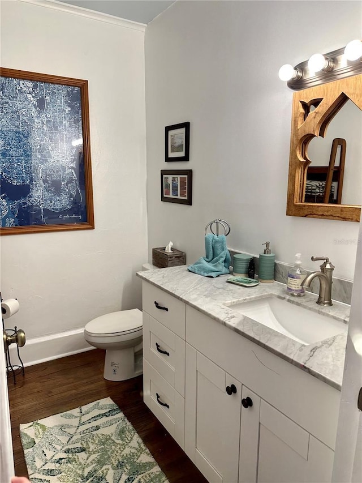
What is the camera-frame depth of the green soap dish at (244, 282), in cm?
185.3
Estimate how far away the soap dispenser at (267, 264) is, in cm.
186.5
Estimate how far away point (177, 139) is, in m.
2.580
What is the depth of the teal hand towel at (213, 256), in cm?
203.9
